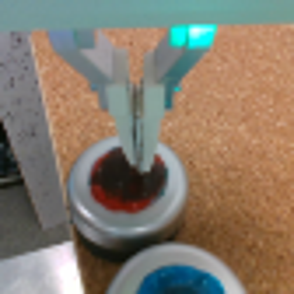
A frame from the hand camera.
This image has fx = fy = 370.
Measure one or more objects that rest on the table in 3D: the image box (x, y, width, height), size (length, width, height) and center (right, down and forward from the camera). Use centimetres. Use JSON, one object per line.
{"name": "silver round container", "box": [66, 136, 123, 116], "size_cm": [6.5, 5.8, 4.0], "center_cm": [-1.1, 3.3, 21.3]}

